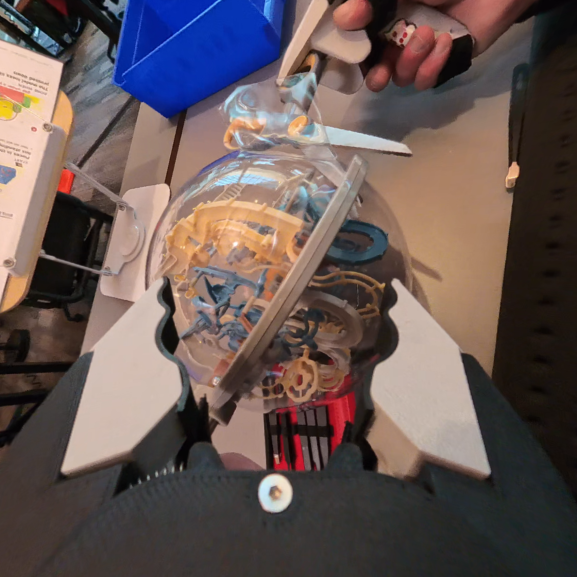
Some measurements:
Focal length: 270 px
Camera-to-point 539,469 range? Report lengths in feet. Reply in plain English.
Roughly 0.2 ft.
Tell me whether point 124,143 is closer to the camera than point 438,352.
No.
Distance of point 70,310 from the lens? Report lengths in feet. Reply in plain English.
Maybe 7.3 ft.
Range to point 82,336? Report lengths in feet. Reply in plain English.
About 6.7 ft.
Depth of point 56,55 from the viewer? Report lengths in feet. Reply in plain English.
About 12.1 ft from the camera.
Determine whether point 506,165 is positioned at a distance of less than 0.5 ft from the camera.
No.
